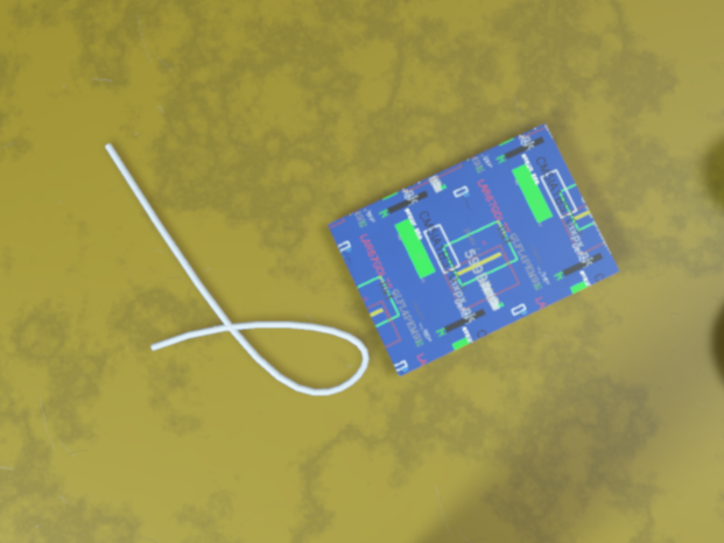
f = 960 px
The range from the camera to the book at (472, 249) is 29.9 in.
The camera's distance to point (371, 520) comes out to 29.6 in.
Between the book at (472, 249) and point (428, 58), the distance is 6.4 in.
The Euclidean distance from point (487, 148) to point (518, 309) measures 5.2 in.
From the lens, point (428, 58) is about 30.9 in away.
Point (518, 309) is at a depth of 29.7 in.
From where the picture was taken, point (577, 214) is about 30.0 in away.
